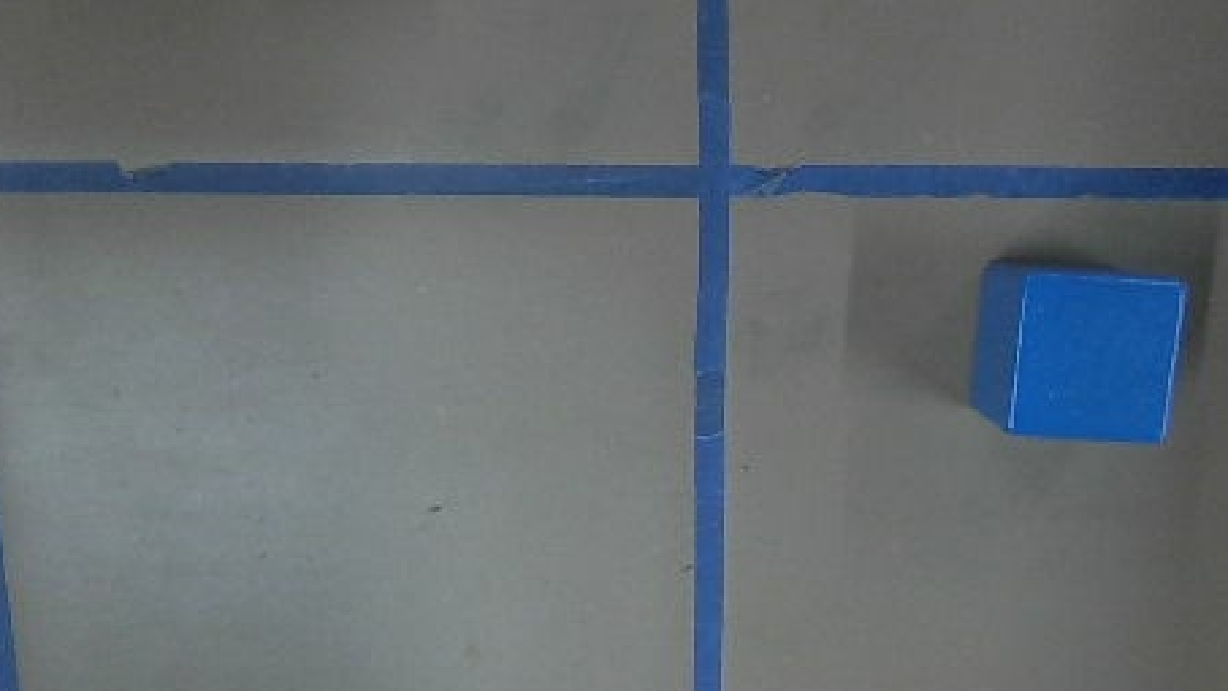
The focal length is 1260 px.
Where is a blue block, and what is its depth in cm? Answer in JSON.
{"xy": [1080, 342], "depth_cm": 37.6}
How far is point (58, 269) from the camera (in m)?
0.411
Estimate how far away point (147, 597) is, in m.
0.437
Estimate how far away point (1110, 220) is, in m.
0.417
